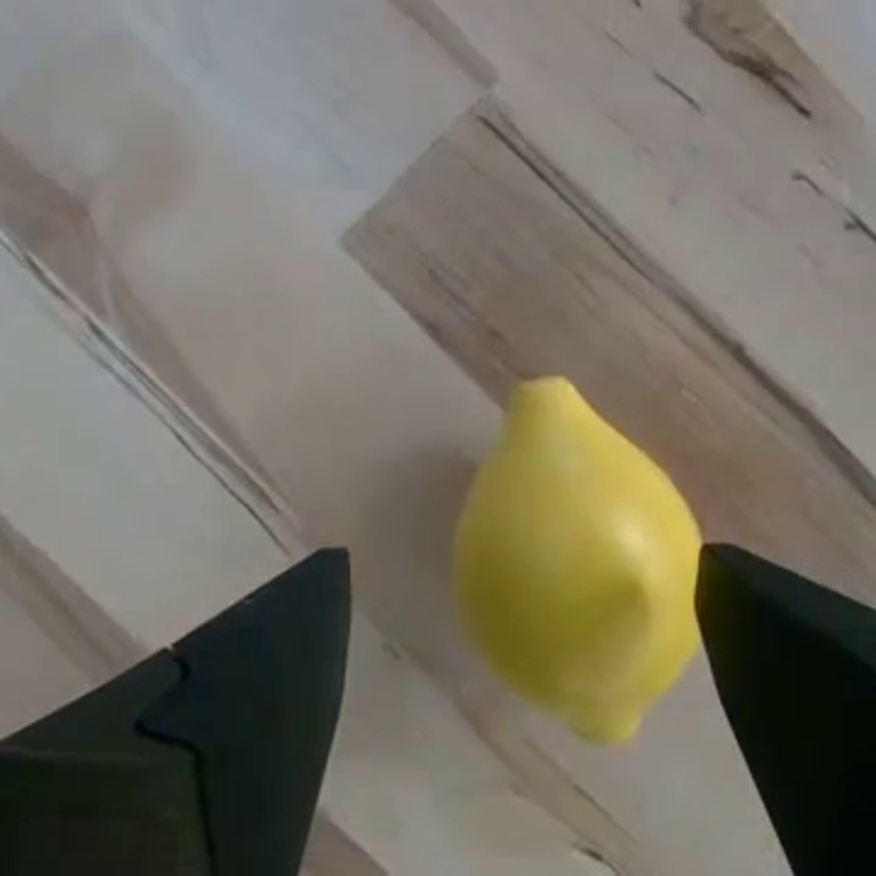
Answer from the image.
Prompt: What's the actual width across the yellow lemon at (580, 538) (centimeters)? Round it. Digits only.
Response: 5

